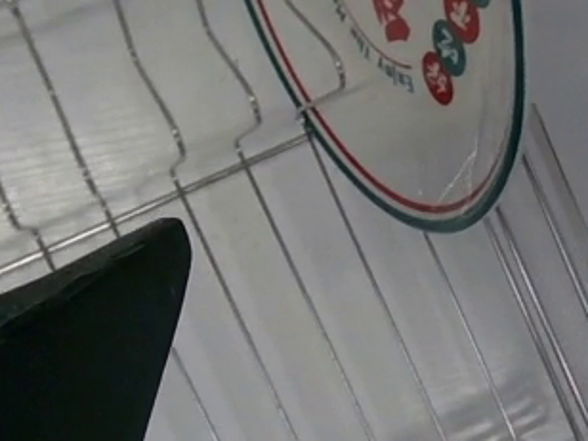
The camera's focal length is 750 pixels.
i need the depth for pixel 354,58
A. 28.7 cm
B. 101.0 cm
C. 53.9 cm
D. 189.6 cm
A
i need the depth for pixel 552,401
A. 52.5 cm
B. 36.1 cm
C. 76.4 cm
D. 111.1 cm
B
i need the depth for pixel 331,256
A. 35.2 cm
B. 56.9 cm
A
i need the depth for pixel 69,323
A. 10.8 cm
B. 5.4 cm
A
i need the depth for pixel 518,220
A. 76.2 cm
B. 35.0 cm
B
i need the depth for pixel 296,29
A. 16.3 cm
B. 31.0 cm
B
